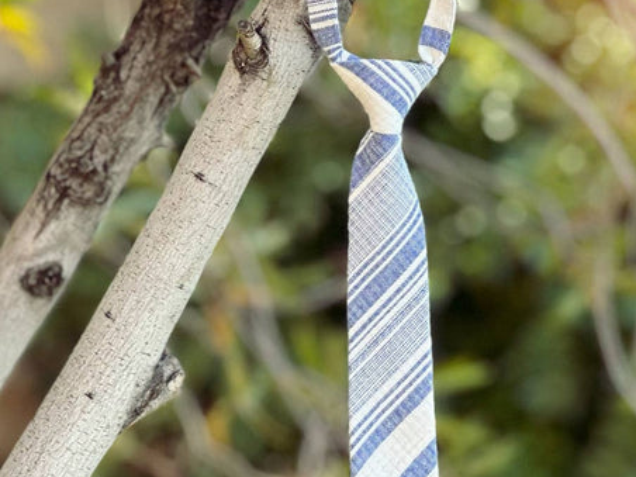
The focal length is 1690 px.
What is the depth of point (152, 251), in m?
0.914
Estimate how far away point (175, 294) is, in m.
0.916
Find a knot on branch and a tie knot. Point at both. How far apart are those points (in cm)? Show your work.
Knot on branch: at (158, 389), depth ≈ 94.2 cm
Tie knot: at (384, 87), depth ≈ 91.6 cm
Gap across the image ≈ 20.9 cm
Depth gap = 94.2 − 91.6 = 2.6 cm
Total distance = √(gap across the image² + depth gap²) = √(20.9² + 2.6²) = 21.1 cm
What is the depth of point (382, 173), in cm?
94.5
